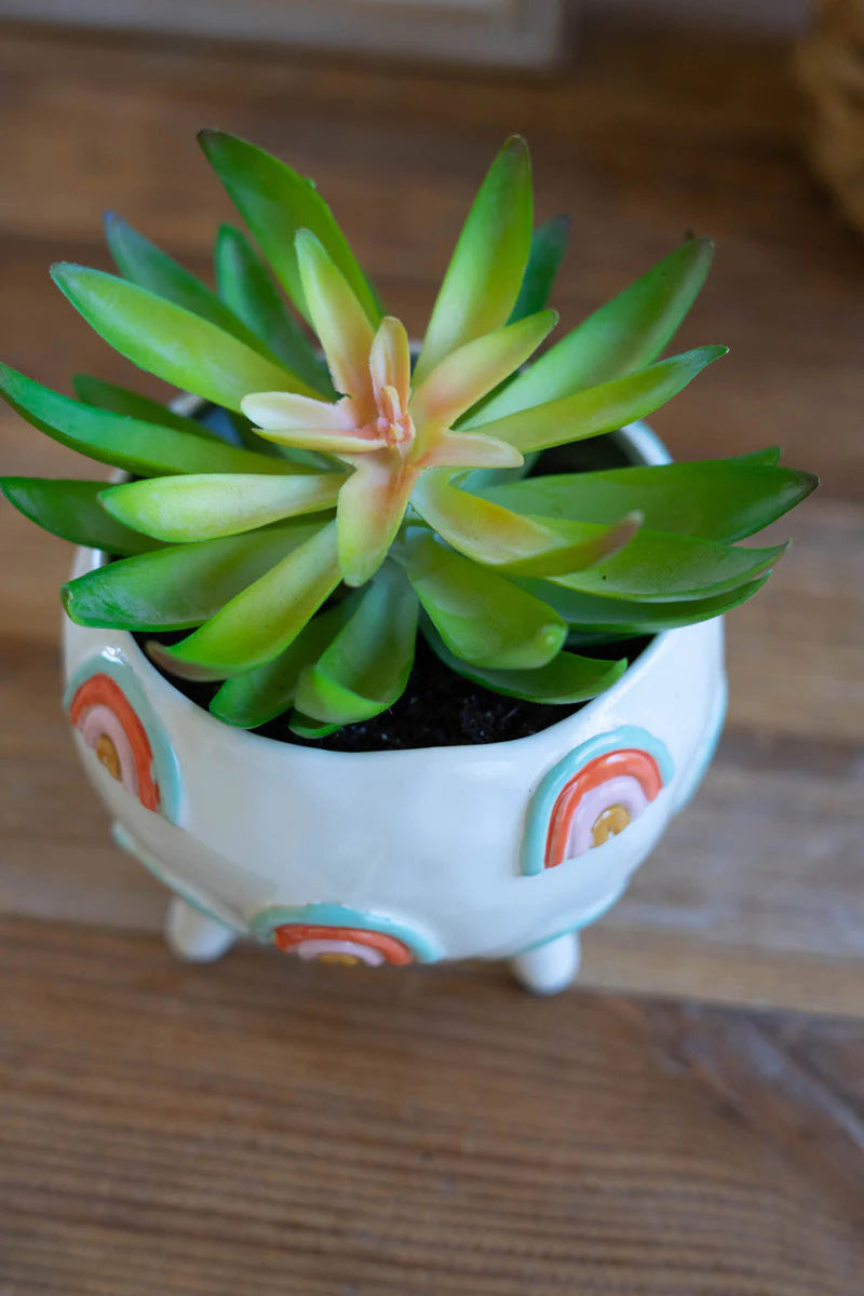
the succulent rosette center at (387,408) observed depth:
32.6cm
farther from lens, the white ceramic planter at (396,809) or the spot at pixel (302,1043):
the spot at pixel (302,1043)
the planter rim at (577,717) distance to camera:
32.8cm
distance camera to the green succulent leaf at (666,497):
33.7cm
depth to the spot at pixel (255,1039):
41.8cm
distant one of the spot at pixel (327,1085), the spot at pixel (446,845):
the spot at pixel (327,1085)
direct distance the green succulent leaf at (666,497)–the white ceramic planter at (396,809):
6.9cm
